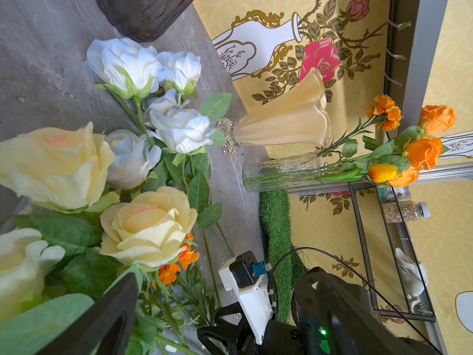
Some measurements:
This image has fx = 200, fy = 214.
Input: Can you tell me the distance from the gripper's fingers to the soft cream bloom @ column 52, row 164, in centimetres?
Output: 12.2
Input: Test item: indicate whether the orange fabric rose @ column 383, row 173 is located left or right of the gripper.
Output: right
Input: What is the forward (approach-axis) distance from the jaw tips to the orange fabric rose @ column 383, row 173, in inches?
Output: 10.5
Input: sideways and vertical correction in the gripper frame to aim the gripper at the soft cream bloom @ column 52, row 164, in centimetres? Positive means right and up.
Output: -10.6, 3.7
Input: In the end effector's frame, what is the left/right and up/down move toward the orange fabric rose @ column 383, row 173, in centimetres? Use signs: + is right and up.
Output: 29.7, -8.0
